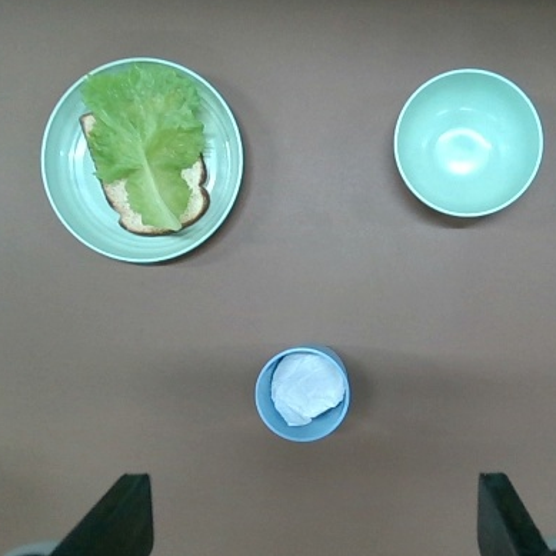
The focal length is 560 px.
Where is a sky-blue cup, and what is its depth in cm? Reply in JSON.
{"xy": [323, 423], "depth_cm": 49.4}
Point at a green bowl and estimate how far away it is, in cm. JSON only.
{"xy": [469, 137], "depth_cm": 53.7}
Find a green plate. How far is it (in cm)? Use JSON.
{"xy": [76, 195], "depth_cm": 55.0}
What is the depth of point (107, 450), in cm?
56.8
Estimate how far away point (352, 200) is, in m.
0.555
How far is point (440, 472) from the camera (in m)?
0.561
